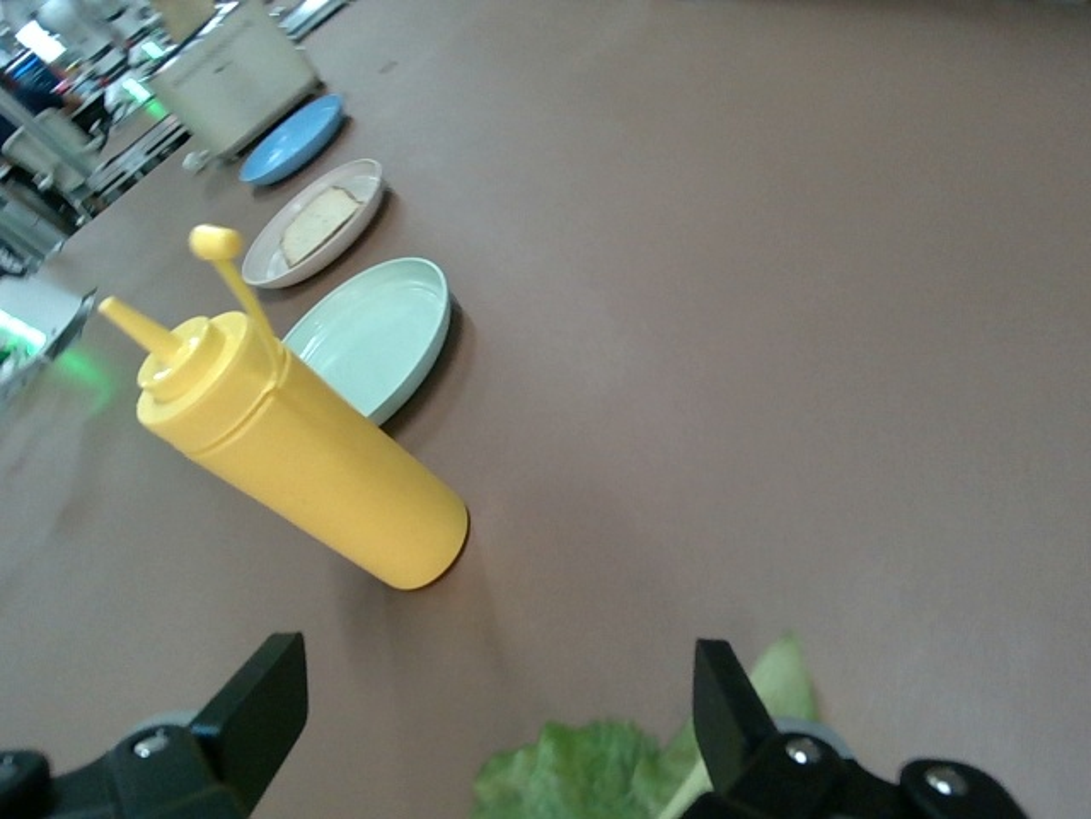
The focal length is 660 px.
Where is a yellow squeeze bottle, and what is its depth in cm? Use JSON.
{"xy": [229, 396], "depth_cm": 24.5}
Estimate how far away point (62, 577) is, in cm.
58.0
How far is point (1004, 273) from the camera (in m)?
0.298
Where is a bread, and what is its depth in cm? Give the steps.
Pixel: (331, 209)
Edge pixels: (284, 255), (346, 192)
Size in pixels = √((346 − 284)² + (255 − 192)²) = 88 px
Real size ≈ 10.0 cm
Depth = focal length × real size / size in pixels = 660 × 10.0 / 88 = 75.0 cm
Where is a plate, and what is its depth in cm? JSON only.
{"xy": [372, 336], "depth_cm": 54.4}
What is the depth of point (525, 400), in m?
0.411
